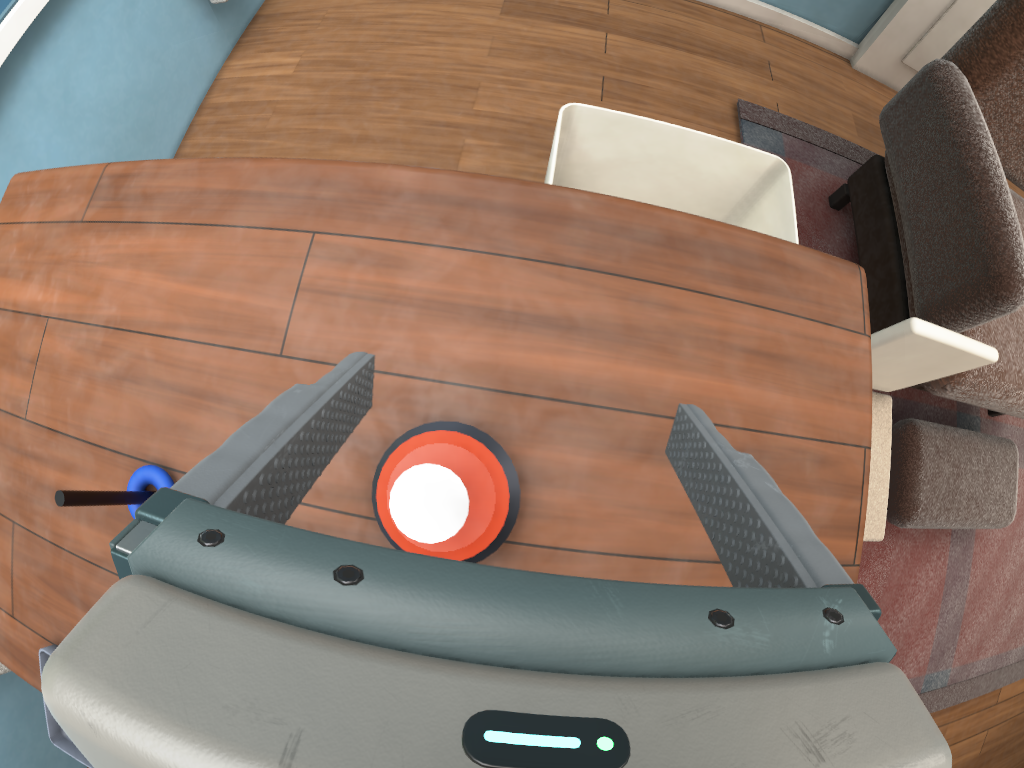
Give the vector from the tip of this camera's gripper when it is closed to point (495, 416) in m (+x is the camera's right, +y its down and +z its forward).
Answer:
(-0.019, 0.017, 0.197)

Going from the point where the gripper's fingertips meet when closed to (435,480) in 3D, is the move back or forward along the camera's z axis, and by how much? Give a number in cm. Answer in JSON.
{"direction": "forward", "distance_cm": 6.0}

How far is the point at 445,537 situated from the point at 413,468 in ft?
0.14

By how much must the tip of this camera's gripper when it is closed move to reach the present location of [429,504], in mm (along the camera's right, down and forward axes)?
(-50, 57, 58)

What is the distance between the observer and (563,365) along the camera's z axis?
416mm

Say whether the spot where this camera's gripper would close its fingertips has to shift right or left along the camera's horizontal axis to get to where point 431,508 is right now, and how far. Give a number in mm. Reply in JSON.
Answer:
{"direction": "left", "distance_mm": 49}

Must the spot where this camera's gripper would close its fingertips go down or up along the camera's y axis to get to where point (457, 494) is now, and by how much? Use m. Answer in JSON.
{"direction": "down", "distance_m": 0.051}

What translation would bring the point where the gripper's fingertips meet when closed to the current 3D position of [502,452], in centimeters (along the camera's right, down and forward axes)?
(-1.3, 4.4, 17.5)

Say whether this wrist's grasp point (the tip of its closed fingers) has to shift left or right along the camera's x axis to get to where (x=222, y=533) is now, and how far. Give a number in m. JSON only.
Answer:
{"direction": "left", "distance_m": 0.052}

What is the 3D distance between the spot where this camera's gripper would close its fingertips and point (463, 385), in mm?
205

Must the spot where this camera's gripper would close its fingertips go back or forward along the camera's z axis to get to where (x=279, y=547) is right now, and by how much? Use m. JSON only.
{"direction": "back", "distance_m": 0.138}

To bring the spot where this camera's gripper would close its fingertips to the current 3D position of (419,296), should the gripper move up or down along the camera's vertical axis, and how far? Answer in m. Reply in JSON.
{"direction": "up", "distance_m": 0.084}

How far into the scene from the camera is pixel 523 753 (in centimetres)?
4.4

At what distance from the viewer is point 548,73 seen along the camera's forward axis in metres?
1.48

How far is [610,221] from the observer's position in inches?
17.46

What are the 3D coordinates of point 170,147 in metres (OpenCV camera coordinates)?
(-1.187, -0.822, 1.323)

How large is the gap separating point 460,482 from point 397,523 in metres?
0.04

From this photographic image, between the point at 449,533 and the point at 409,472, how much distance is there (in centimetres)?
4.0

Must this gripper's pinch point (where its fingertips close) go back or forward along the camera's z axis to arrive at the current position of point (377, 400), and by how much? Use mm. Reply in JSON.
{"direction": "forward", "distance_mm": 194}

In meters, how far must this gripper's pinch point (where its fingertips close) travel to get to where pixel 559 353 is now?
0.21
